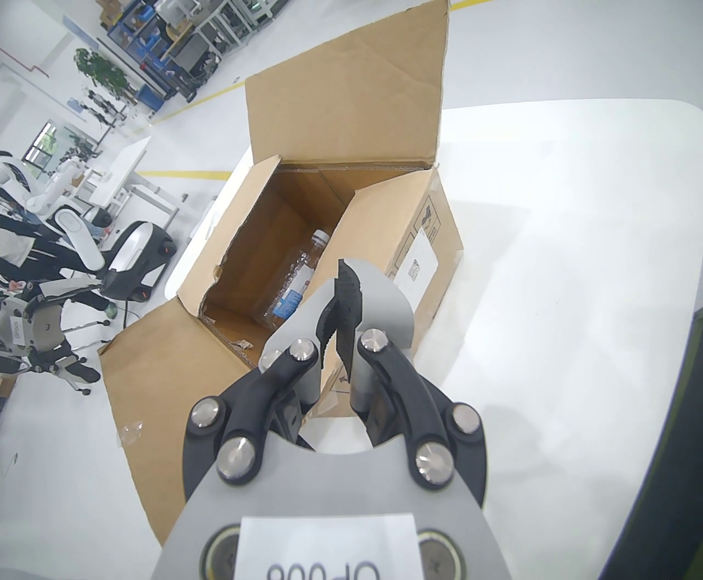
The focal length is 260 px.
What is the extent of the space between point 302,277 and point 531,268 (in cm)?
31.0

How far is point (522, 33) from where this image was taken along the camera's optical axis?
1198 millimetres

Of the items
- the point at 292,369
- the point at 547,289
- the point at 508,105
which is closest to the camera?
the point at 292,369

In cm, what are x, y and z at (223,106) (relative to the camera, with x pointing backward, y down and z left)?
(-323.7, -219.1, 146.9)

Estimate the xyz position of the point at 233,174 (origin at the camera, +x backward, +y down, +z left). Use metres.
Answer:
(-0.821, -0.331, 0.334)

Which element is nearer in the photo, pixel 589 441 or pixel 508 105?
pixel 589 441

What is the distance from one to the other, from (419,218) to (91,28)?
6.884 metres

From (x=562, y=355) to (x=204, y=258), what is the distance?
0.437 meters

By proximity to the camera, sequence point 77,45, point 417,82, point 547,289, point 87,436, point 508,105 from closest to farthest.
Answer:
point 417,82, point 547,289, point 508,105, point 87,436, point 77,45

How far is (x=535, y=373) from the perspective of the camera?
0.848 feet

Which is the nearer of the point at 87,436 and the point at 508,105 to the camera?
the point at 508,105

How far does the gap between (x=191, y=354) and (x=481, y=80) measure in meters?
1.674

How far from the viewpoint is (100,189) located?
2084 mm

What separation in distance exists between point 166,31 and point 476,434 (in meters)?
6.142

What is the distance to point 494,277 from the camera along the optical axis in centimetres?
31.3

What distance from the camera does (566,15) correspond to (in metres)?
1.097

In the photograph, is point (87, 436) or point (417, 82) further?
point (87, 436)

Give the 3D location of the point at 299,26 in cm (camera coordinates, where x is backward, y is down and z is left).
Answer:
(-302.0, -309.5, 48.6)

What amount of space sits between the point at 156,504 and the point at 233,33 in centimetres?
563.8

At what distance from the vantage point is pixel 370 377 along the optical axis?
0.085 m

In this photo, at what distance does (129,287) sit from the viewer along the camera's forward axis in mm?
1989

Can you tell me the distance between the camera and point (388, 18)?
0.675ft

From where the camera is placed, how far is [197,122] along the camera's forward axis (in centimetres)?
351.5
